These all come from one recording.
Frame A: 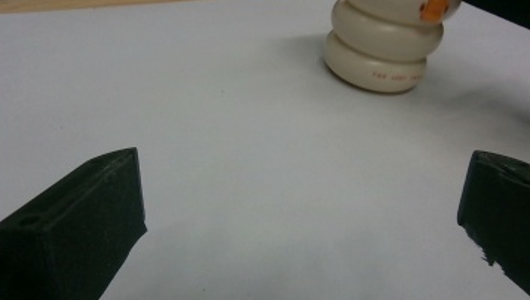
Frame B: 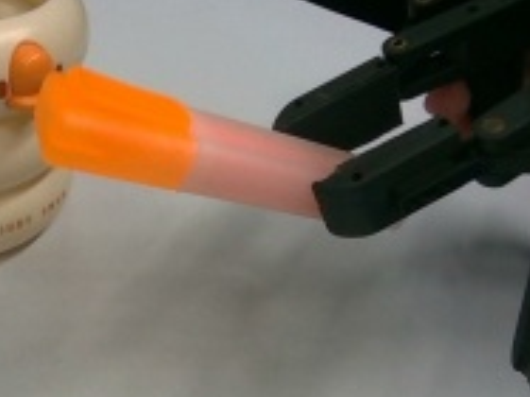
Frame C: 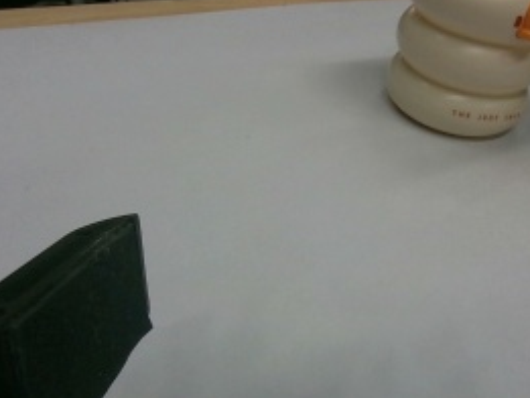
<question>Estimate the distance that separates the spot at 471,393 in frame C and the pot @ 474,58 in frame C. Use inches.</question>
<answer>7.6 inches.</answer>
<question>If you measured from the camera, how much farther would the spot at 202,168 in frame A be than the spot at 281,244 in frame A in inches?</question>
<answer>1.3 inches.</answer>
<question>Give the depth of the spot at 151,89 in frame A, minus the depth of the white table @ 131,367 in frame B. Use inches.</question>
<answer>1.7 inches.</answer>
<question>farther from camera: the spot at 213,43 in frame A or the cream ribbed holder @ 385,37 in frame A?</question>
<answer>The spot at 213,43 in frame A.</answer>
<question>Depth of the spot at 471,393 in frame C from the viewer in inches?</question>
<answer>6.2 inches.</answer>
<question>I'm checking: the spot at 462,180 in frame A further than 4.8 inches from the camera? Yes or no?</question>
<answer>Yes.</answer>
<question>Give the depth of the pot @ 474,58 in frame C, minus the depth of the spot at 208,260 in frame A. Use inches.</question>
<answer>3.6 inches.</answer>
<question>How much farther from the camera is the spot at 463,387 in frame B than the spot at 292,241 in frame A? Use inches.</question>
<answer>3.4 inches.</answer>
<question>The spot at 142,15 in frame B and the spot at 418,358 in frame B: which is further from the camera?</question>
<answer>The spot at 142,15 in frame B.</answer>
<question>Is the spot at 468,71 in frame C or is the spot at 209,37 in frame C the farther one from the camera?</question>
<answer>The spot at 209,37 in frame C.</answer>
